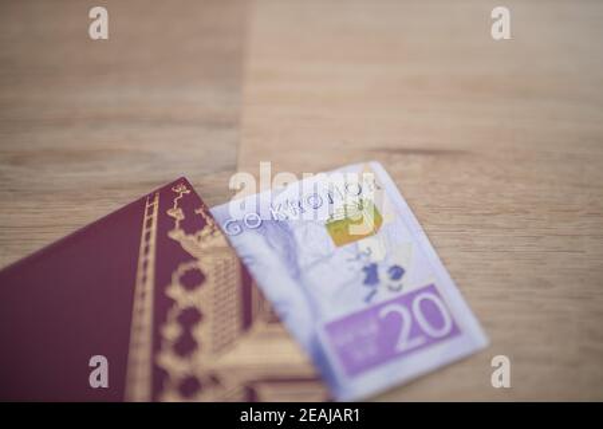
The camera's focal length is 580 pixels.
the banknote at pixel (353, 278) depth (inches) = 5.5
